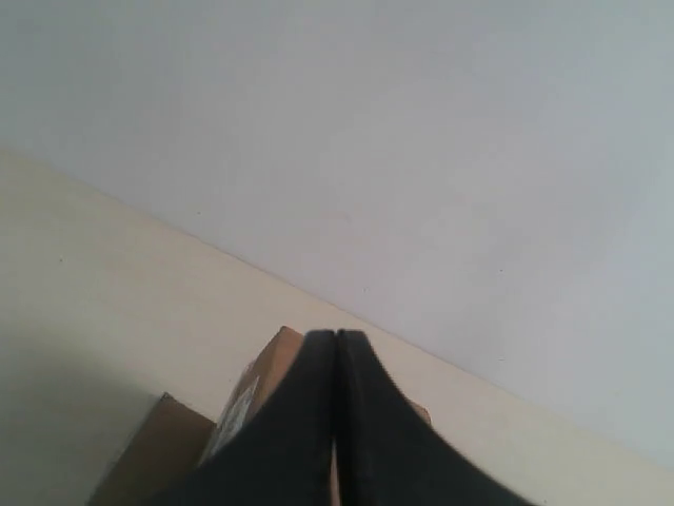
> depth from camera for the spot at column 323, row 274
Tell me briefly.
Maybe 71.0 cm.
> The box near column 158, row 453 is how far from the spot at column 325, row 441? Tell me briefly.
roughly 33.8 cm
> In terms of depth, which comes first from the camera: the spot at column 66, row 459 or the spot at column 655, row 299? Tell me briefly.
The spot at column 66, row 459 is nearer.
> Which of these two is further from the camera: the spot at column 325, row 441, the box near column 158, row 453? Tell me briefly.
The box near column 158, row 453 is the farther one.
